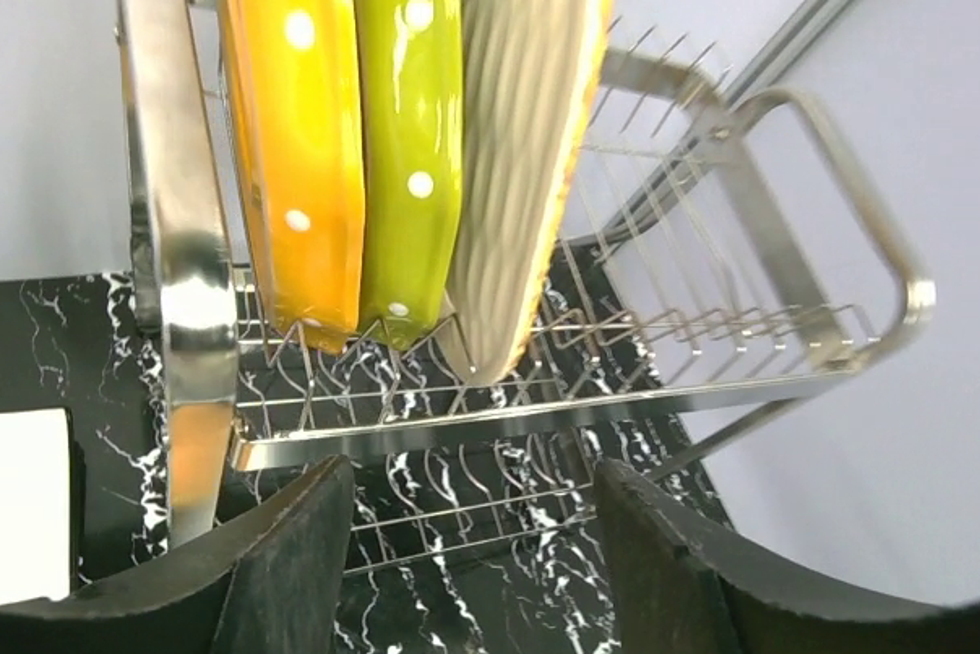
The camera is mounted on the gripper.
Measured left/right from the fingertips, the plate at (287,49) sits 0.05 meters to the left.
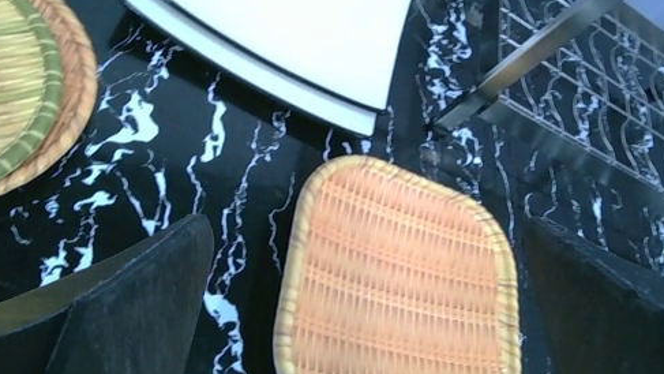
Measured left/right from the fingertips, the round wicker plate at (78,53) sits 0.19 meters to the left.
